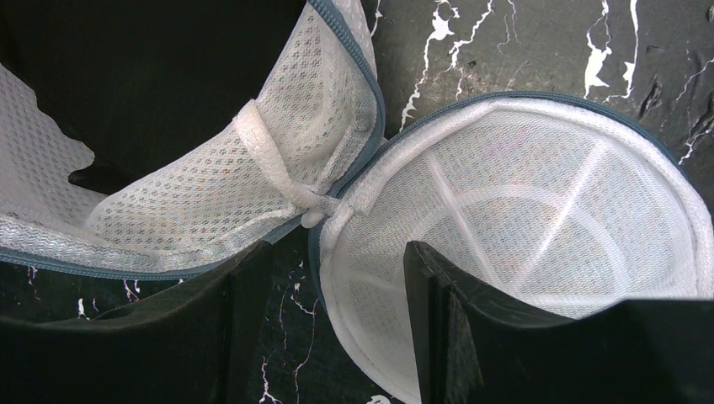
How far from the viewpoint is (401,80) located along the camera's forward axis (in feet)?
0.550

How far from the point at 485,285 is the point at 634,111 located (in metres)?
0.113

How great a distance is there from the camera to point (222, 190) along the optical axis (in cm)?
12.9

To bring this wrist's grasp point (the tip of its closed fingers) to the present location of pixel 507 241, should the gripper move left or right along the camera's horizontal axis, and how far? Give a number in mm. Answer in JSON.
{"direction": "right", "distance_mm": 72}

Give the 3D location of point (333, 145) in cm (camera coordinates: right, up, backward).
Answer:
(-0.9, 2.4, -14.2)

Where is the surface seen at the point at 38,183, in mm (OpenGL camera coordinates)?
(-128, 9, -144)

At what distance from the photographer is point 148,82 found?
0.629 ft

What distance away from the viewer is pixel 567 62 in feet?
0.493

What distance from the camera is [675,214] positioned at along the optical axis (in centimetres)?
14.2

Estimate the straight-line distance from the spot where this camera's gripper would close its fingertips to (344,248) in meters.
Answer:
0.017

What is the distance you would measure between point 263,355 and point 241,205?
4.71 inches

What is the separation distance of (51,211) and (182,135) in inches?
2.83

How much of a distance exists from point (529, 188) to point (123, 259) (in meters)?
0.158

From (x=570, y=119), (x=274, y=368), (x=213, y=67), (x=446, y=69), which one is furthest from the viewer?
(x=274, y=368)

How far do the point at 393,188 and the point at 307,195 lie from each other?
0.037 m

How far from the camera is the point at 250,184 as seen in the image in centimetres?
13.0

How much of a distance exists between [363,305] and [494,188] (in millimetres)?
81

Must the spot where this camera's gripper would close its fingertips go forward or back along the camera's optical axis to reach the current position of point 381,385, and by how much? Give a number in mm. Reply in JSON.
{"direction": "forward", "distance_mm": 30}

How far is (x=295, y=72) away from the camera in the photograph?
4.84 inches

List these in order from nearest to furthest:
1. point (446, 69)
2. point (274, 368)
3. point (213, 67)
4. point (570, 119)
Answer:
point (570, 119) < point (446, 69) < point (213, 67) < point (274, 368)

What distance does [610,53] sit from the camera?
5.75 inches

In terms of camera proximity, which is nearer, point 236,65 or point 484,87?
point 484,87

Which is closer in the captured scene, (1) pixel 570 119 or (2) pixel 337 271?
(1) pixel 570 119

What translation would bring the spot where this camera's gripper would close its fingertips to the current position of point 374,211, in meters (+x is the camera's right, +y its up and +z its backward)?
(0.016, 0.015, -0.011)

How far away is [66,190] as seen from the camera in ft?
0.500

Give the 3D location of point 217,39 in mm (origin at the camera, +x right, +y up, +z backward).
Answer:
(-70, 83, -181)
